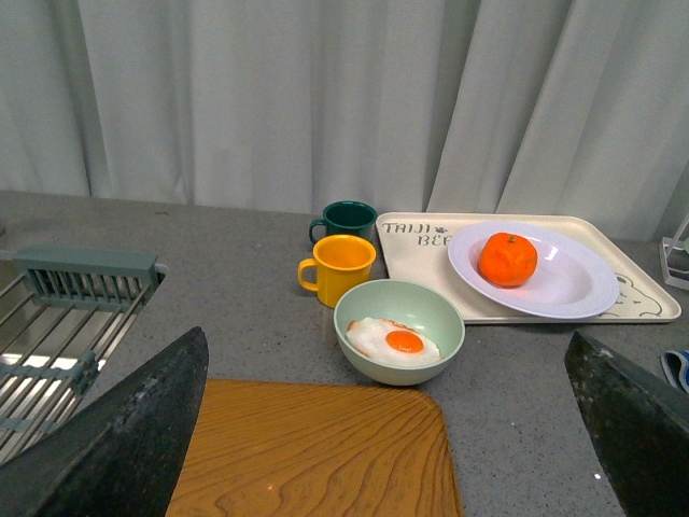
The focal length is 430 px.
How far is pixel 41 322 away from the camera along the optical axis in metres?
0.589

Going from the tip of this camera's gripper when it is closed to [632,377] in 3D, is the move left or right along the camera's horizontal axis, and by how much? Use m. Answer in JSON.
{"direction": "right", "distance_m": 0.044}

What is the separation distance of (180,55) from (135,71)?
0.073m

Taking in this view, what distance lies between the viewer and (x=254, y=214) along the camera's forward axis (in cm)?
75.8

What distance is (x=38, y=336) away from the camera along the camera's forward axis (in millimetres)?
566

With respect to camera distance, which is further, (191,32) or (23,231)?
(23,231)

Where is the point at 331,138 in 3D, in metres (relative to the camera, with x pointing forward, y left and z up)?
(0.694, 0.021, 0.205)

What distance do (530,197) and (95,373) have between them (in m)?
0.695

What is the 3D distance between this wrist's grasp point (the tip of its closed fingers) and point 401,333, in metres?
0.386

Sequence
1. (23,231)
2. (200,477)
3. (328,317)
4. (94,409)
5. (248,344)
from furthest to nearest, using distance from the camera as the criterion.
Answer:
(23,231), (328,317), (248,344), (200,477), (94,409)

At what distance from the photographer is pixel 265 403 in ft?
1.338

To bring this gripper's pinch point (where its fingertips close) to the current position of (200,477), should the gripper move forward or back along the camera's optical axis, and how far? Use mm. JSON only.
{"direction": "forward", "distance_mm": 242}

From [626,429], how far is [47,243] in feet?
2.529

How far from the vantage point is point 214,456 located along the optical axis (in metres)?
0.360

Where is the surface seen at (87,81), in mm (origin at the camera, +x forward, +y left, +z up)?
(673, 405, 291)

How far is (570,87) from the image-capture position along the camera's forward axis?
62.2 cm

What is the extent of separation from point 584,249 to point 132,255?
2.204 ft

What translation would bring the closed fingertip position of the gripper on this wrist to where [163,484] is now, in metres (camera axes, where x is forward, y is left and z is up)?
(-0.021, 0.045, -0.023)

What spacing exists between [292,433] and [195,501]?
0.093 metres

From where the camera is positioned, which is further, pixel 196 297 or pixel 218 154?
pixel 218 154

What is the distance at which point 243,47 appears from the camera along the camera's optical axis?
0.621m

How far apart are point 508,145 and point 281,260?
40.9 cm

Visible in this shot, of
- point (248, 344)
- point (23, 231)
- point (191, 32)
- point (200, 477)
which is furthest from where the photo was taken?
point (23, 231)

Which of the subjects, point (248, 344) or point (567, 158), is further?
point (567, 158)

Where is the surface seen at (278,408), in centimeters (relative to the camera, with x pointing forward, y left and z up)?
(40.4, 6.2, -13.5)

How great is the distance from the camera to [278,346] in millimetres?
487

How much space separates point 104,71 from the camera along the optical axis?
0.634 meters
